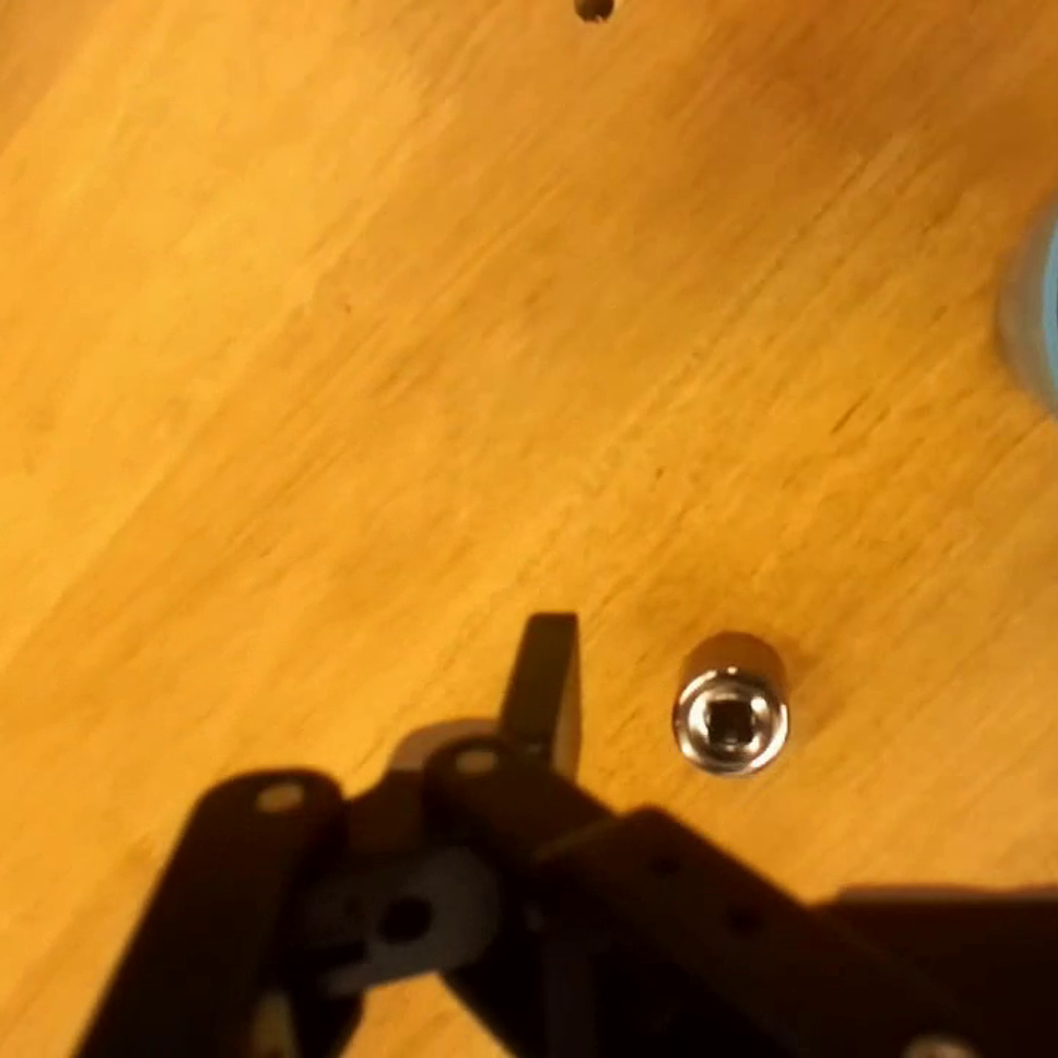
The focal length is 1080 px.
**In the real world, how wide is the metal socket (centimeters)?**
around 2.6 centimeters

